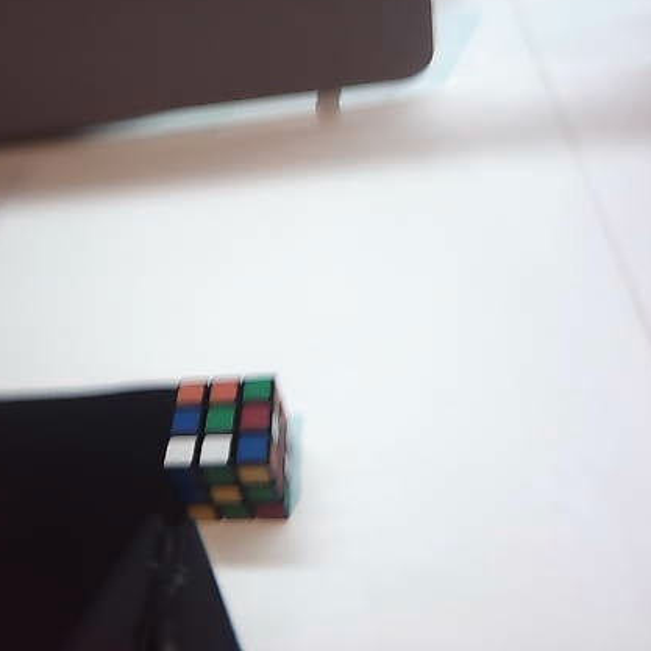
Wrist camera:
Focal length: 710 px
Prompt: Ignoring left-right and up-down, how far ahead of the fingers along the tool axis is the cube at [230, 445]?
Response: 8.0 in

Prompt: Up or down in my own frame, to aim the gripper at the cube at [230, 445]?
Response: down

